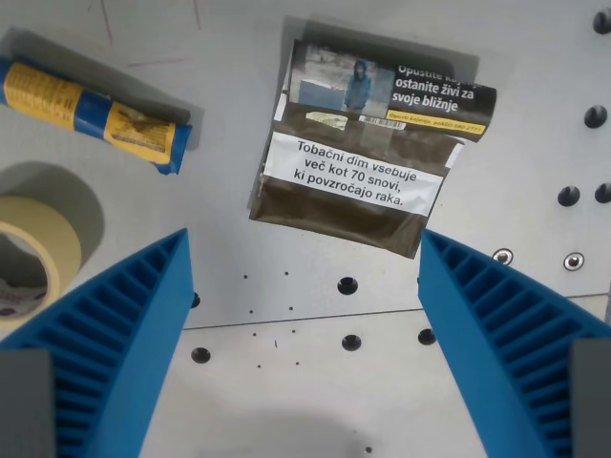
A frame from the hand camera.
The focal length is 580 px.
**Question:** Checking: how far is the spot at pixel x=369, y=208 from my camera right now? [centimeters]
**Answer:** About 46.5cm from the camera.

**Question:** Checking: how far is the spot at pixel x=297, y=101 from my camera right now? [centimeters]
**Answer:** About 41.3cm from the camera.

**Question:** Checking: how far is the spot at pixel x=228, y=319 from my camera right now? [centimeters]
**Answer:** About 51.9cm from the camera.

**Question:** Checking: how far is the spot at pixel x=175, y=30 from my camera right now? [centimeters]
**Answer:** About 41.6cm from the camera.

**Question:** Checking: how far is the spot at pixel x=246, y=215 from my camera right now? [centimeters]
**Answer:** About 47.7cm from the camera.

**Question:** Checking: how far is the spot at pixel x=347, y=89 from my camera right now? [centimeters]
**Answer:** About 40.4cm from the camera.

